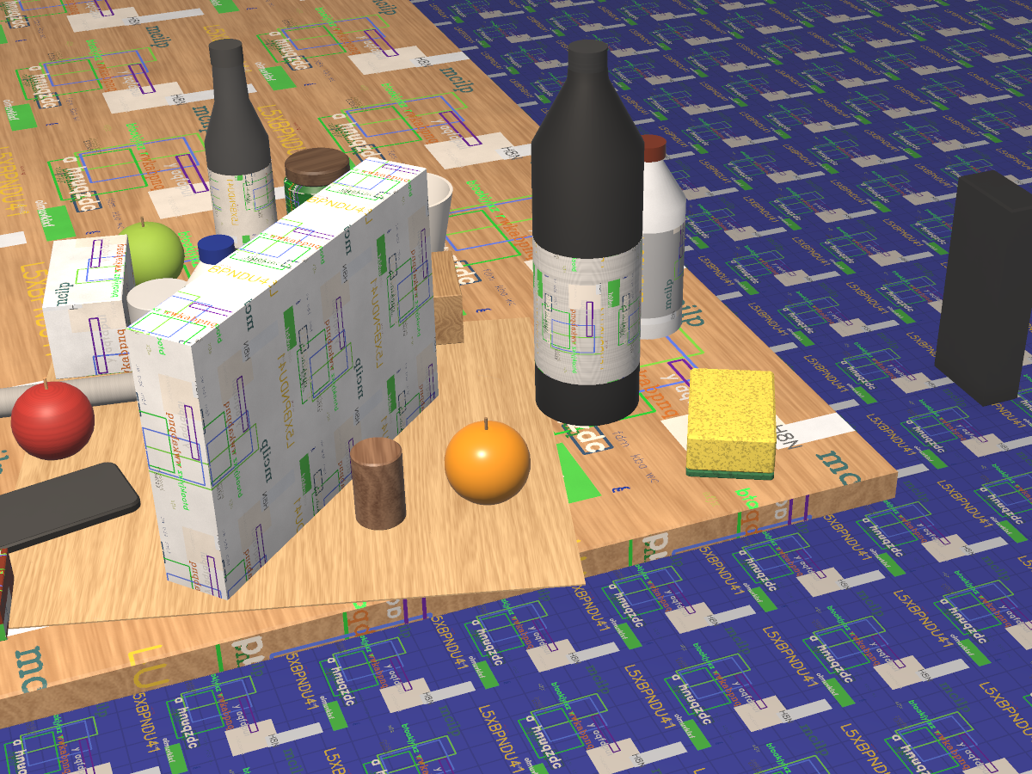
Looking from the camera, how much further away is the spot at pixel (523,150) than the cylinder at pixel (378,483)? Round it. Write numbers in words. Sixty-three centimetres.
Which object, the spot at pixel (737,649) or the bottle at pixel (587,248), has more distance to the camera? The spot at pixel (737,649).
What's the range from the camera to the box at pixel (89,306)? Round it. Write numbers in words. One hundred forty-one centimetres.
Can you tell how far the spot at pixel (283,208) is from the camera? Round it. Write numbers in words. One hundred seventy-three centimetres.
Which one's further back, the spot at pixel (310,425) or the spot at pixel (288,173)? The spot at pixel (288,173).
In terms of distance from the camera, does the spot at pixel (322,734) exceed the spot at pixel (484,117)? Yes.
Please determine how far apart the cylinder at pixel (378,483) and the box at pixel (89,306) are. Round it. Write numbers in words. Thirty-five centimetres.
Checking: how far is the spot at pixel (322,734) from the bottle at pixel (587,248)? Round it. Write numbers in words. One hundred twenty-seven centimetres.
